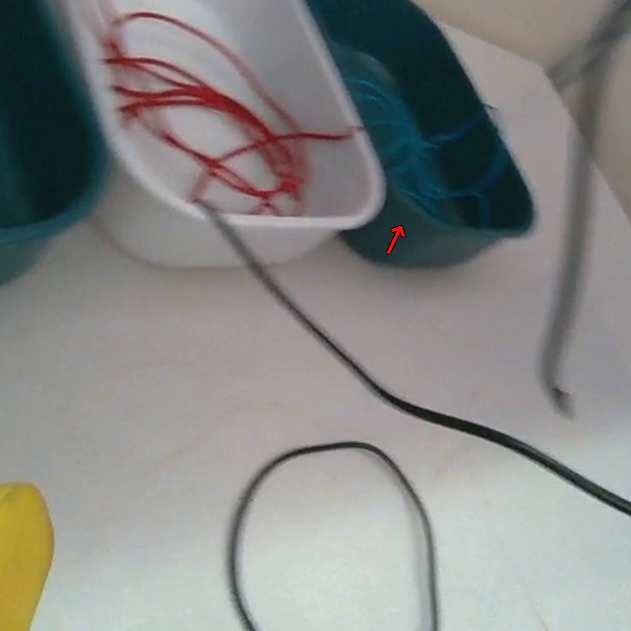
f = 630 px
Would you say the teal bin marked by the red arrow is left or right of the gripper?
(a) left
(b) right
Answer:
(b)
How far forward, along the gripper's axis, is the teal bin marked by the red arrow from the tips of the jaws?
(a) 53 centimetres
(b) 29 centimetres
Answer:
(b)
